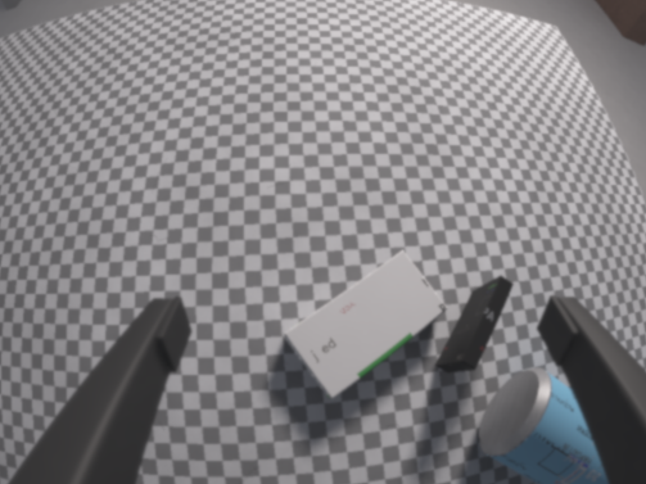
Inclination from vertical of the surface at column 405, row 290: 90 degrees
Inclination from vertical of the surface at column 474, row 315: 0 degrees
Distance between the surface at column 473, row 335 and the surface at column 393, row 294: 4.6 cm
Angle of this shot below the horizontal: 69 degrees
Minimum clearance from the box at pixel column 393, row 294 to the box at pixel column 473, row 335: 1.3 cm
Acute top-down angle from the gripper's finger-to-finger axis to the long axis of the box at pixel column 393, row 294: 37 degrees
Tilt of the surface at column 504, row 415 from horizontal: 90 degrees
